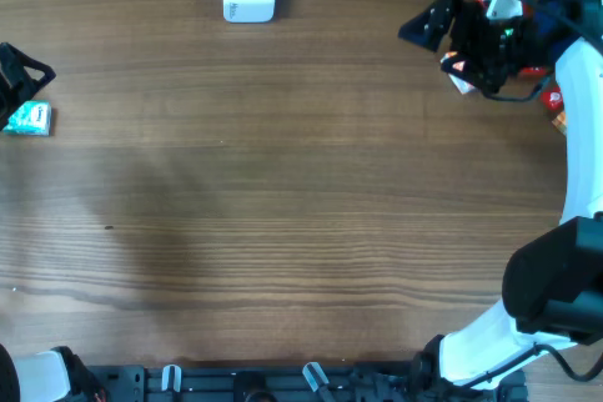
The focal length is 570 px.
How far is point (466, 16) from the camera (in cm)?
65.1
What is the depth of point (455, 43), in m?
0.650
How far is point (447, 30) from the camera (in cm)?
66.1
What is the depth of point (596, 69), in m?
0.483
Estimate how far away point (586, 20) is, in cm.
49.8
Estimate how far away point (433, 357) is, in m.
0.702
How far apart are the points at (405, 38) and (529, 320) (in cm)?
37.6
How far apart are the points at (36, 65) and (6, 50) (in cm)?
4.9
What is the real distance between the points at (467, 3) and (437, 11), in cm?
3.4
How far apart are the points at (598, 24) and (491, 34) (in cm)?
15.1
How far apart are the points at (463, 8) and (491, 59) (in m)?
0.067
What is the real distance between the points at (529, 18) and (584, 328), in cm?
33.4
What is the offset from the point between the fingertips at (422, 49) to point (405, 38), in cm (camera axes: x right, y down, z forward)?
-3.7, -0.4, -4.5
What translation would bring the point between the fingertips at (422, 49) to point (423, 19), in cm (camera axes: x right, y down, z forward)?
-1.9, -2.4, -5.8
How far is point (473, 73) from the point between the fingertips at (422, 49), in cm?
9.2
